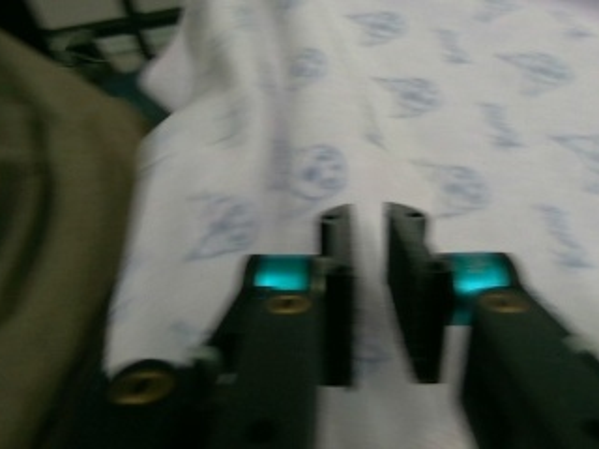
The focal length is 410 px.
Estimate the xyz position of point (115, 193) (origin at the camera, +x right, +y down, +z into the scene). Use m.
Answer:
(-0.107, -0.018, 0.244)

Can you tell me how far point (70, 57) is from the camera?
42.20 inches

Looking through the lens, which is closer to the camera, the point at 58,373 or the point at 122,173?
the point at 58,373

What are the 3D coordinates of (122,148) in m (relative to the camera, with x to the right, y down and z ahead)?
(-0.112, -0.048, 0.267)

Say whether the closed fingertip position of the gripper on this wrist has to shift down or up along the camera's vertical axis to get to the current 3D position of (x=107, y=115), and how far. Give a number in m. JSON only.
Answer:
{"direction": "up", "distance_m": 0.080}

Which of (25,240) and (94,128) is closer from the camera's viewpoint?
(25,240)

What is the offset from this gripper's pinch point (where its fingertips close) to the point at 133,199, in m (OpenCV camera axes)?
(-0.116, -0.024, 0.141)

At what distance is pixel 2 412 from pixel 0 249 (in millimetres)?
76

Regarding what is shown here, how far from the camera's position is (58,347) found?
0.654 feet

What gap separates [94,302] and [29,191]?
0.071 meters

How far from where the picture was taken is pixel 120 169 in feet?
0.843

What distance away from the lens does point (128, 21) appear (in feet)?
3.927

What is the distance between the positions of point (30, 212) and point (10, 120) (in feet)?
0.214

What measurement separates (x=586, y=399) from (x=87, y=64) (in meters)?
1.293

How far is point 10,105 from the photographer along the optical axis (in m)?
0.253

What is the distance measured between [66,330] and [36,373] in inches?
0.84

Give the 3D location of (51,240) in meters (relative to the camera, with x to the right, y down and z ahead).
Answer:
(-0.127, 0.008, 0.217)

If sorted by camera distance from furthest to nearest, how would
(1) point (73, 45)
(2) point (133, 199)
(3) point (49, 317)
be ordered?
(1) point (73, 45) > (2) point (133, 199) > (3) point (49, 317)

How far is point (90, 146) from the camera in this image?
9.92 inches

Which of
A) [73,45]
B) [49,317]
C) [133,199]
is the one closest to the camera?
[49,317]

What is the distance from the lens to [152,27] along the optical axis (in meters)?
1.219

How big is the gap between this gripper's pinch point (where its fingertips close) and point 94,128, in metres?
0.220

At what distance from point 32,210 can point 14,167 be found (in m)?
0.027

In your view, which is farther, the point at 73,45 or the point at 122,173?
the point at 73,45

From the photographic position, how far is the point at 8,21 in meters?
0.433

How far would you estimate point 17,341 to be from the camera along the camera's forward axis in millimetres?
197
